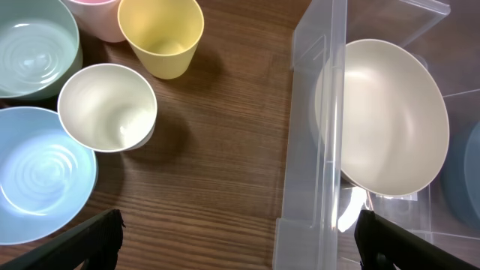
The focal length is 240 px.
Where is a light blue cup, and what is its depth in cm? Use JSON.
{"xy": [47, 164], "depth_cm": 25.4}
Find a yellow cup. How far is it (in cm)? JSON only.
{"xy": [160, 23], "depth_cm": 27.8}
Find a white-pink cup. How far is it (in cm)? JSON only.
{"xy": [94, 12], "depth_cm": 22.6}
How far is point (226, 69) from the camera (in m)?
0.323
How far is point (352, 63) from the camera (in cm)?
32.9
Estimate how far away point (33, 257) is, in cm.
5.9
